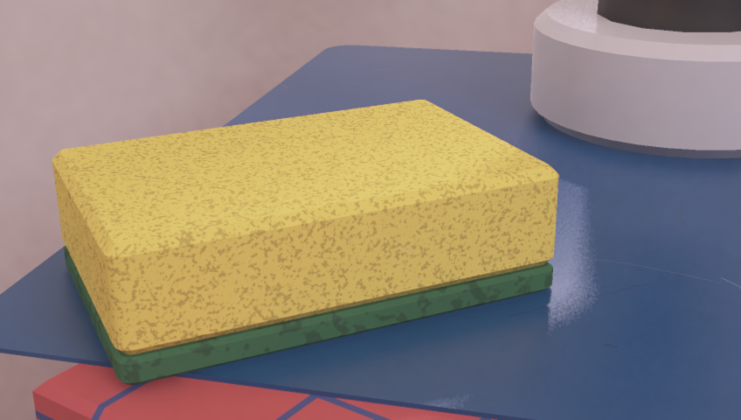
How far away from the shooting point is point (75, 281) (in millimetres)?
235

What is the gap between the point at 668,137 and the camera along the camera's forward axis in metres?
0.313

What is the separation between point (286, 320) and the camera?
0.686 feet

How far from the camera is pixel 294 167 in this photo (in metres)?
0.226

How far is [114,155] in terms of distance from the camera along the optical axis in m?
0.235

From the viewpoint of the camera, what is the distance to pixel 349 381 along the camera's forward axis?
19.9cm

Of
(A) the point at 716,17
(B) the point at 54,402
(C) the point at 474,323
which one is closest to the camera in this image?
(B) the point at 54,402

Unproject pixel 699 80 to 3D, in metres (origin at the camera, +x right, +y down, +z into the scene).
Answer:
(0.096, -0.038, 0.305)

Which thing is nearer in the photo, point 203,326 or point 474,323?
point 203,326

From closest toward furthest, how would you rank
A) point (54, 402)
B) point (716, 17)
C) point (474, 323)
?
point (54, 402) < point (474, 323) < point (716, 17)

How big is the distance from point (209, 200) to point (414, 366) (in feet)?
0.172

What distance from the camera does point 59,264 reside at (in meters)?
0.250

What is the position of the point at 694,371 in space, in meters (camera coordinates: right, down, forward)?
(0.063, 0.031, 0.201)

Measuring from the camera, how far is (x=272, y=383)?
0.651 feet

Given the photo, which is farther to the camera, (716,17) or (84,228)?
(716,17)

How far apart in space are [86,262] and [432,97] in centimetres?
19.8

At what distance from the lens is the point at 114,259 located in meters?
0.188

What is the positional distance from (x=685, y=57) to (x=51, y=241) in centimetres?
31.4

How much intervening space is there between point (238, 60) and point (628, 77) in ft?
1.000

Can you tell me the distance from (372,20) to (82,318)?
1.554ft

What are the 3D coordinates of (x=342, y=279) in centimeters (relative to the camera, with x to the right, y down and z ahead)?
(-0.6, 1.4, 20.9)

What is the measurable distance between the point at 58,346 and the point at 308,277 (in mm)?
54

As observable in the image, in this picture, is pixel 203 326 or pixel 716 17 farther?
pixel 716 17
